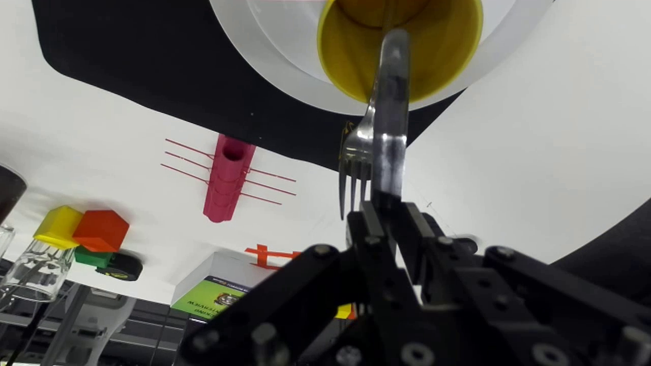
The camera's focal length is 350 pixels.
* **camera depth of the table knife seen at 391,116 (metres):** 0.16
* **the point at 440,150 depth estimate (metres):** 0.40
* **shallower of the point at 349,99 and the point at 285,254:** point at 349,99
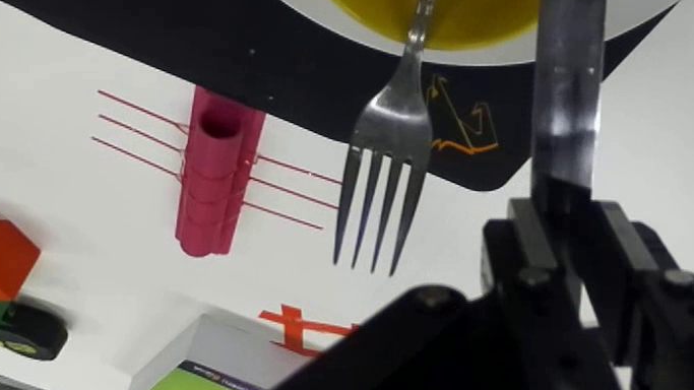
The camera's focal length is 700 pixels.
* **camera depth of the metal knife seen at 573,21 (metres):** 0.15
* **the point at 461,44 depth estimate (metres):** 0.21
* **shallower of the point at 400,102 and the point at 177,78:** point at 400,102
